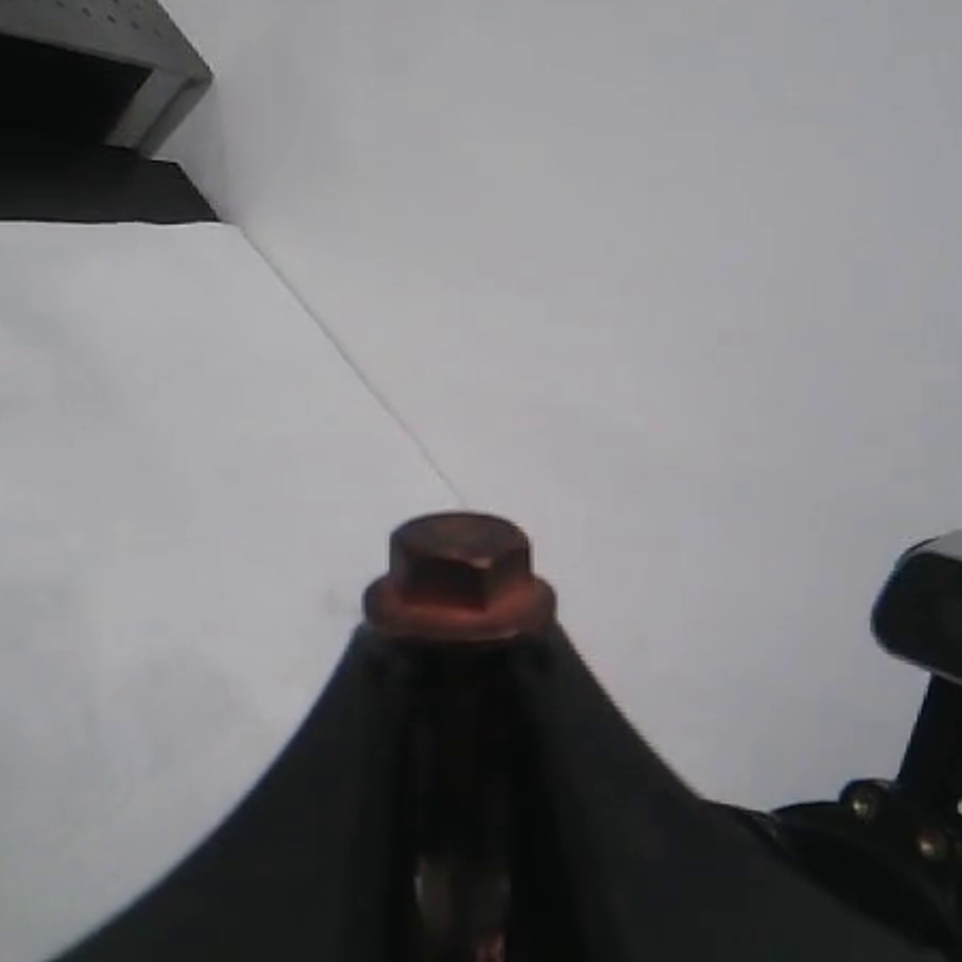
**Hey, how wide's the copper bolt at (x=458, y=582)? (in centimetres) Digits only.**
1.6

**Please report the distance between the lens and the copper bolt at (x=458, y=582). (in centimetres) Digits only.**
10.4

